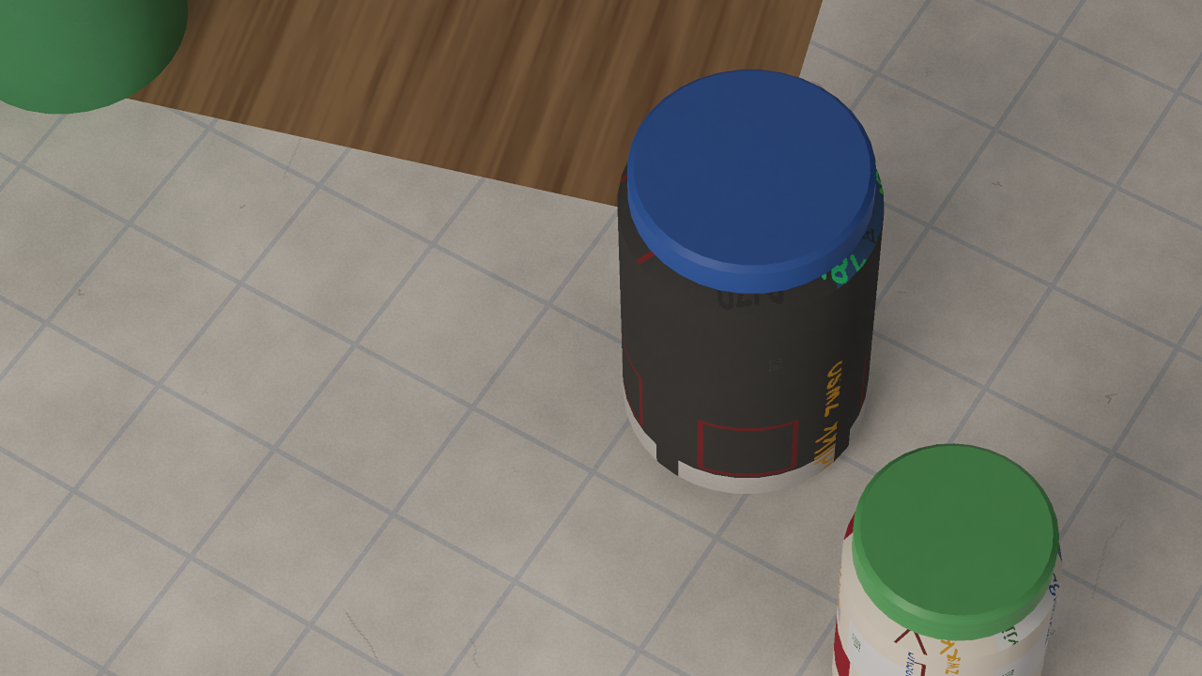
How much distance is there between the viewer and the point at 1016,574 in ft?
3.171

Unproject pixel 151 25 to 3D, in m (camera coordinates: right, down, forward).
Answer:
(-0.165, -0.115, 1.179)

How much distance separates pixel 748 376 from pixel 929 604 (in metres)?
0.108

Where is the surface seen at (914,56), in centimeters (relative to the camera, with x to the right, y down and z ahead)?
(11.7, -10.5, 119.9)

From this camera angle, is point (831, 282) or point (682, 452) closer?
point (831, 282)

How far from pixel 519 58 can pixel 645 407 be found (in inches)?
7.16

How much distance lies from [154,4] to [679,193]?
0.878 feet

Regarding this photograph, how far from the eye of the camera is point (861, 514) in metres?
0.978

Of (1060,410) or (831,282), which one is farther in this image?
(1060,410)

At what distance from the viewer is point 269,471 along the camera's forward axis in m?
1.111

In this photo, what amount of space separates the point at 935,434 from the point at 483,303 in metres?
0.168

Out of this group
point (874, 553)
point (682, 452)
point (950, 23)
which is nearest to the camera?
point (874, 553)

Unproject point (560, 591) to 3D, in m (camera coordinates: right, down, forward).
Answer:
(-0.014, 0.086, 1.084)

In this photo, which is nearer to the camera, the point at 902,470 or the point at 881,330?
the point at 902,470

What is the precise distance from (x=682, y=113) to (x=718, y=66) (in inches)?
7.36

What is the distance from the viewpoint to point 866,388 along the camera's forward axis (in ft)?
3.595

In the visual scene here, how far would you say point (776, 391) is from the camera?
103.9 cm

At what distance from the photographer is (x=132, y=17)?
45.87 inches

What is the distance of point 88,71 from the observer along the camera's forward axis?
1.174 m

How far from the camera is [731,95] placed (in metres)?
1.018

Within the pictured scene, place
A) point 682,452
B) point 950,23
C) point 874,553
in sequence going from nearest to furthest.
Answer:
point 874,553, point 682,452, point 950,23

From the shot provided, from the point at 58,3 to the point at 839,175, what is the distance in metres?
0.307

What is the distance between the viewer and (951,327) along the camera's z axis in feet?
3.726
